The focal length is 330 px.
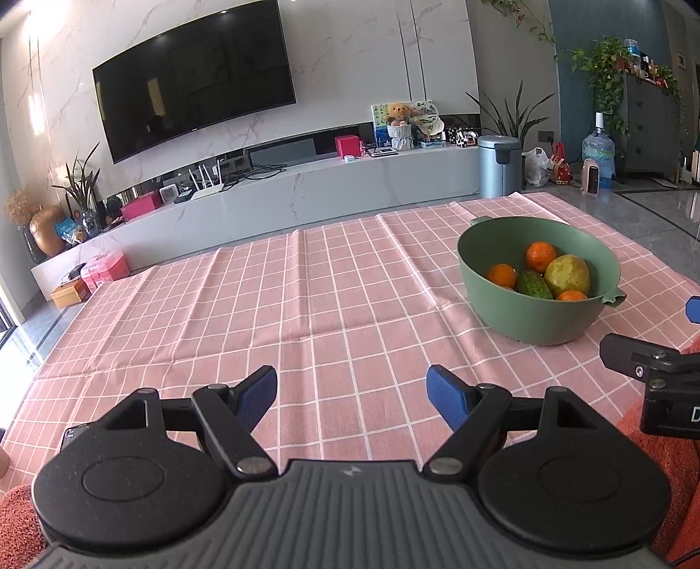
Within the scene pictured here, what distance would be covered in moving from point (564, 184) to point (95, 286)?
10.626ft

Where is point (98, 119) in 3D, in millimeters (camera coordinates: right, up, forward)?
(-1644, 1131, 1399)

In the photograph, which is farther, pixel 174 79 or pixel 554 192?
pixel 554 192

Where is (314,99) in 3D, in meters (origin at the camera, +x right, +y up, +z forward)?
(-0.220, 1.142, 1.671)

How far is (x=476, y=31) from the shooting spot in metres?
1.499

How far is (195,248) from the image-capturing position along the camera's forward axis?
70.07 inches

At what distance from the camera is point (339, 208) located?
5.931ft

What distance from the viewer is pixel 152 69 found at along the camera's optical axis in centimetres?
128.8

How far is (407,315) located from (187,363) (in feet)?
0.925

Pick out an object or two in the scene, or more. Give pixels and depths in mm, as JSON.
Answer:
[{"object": "pink checked tablecloth", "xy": [306, 306], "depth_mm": 431}]

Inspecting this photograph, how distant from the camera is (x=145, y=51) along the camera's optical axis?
120.6 centimetres

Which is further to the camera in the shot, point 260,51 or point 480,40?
point 480,40

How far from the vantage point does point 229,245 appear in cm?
179.3

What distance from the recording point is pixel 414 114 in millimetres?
1745

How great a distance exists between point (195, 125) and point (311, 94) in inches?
27.77

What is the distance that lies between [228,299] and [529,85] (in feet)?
8.000

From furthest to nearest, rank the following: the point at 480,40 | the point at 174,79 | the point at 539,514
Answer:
the point at 480,40 → the point at 174,79 → the point at 539,514

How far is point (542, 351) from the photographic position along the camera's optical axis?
298 mm
